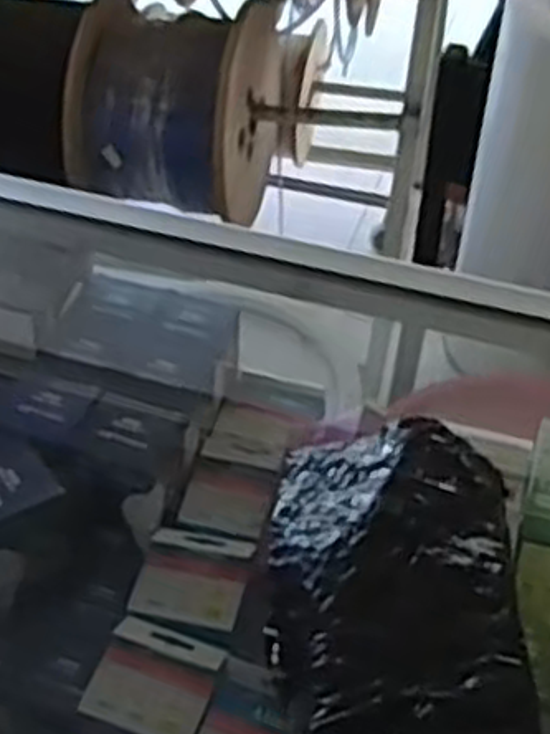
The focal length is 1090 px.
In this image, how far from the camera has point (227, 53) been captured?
1.531 meters

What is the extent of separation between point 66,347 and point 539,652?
32.4cm

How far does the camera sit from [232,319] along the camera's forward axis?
2.336 feet

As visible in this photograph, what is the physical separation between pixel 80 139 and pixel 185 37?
21.6cm

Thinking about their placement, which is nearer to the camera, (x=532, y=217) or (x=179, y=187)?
(x=532, y=217)

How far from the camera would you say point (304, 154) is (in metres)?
2.494

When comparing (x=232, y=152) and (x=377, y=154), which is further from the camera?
(x=377, y=154)

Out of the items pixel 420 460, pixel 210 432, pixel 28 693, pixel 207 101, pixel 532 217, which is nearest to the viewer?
pixel 420 460

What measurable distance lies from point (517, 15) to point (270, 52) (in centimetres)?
70.1

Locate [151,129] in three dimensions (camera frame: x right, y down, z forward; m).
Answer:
(-0.181, -0.346, 1.589)

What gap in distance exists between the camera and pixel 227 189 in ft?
5.218

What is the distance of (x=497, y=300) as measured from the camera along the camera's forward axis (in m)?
0.708

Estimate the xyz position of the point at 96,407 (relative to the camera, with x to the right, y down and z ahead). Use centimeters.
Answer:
(-10.4, 2.3, 62.9)

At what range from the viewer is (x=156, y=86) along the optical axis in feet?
5.221

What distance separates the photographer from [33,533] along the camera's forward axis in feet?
1.985

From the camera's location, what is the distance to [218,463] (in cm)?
69.2

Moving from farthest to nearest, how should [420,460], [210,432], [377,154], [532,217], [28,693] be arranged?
[377,154] → [532,217] → [210,432] → [28,693] → [420,460]

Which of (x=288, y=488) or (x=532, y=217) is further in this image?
(x=532, y=217)

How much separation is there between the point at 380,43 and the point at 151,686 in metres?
1.881

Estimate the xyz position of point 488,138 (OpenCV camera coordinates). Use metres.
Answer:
(0.230, -0.248, 1.204)

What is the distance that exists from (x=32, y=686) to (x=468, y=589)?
327 mm

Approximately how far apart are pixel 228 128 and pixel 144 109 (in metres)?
0.131

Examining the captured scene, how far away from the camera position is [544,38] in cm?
107.1
